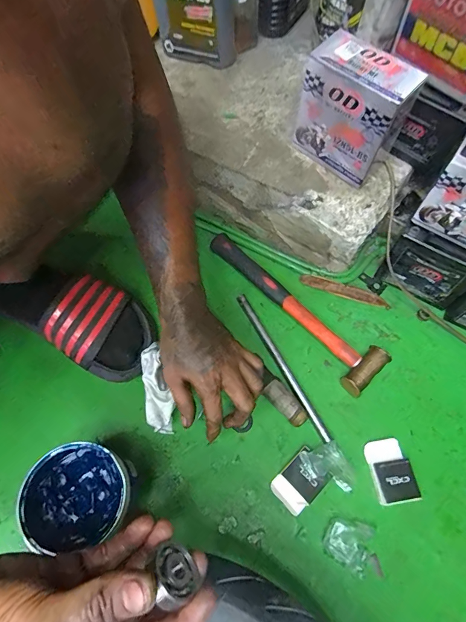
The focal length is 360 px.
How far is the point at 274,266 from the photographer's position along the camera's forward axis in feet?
1.916

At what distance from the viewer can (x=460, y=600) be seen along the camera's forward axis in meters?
0.406

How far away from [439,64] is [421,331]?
1.119 ft

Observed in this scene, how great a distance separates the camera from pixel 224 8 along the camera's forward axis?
1.812 ft

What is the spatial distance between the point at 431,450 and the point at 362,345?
0.516ft

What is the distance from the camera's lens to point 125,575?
0.192 metres

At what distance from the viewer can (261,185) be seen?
0.522m

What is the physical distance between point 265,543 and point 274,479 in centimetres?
6.8

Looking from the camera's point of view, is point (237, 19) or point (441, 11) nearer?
point (441, 11)

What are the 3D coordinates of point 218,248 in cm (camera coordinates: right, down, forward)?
(-2.3, -9.9, 57.8)

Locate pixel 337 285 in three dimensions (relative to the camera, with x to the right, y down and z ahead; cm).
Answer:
(16.1, -3.9, 55.8)

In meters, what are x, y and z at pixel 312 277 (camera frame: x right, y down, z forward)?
(0.124, -0.052, 0.565)

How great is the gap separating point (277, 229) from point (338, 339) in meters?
0.198

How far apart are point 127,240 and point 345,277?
1.156 ft

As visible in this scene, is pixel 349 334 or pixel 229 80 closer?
pixel 349 334

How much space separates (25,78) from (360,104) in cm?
38.2

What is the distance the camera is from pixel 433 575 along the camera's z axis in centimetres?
41.5

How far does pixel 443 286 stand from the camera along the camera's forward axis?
1.679 ft

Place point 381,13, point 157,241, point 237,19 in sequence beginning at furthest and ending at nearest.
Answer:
point 237,19
point 381,13
point 157,241

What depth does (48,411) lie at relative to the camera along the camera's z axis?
479 millimetres

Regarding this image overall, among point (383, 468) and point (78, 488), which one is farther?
point (383, 468)

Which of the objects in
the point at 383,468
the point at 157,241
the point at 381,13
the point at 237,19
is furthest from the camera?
the point at 237,19

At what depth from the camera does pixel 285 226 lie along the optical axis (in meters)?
0.562
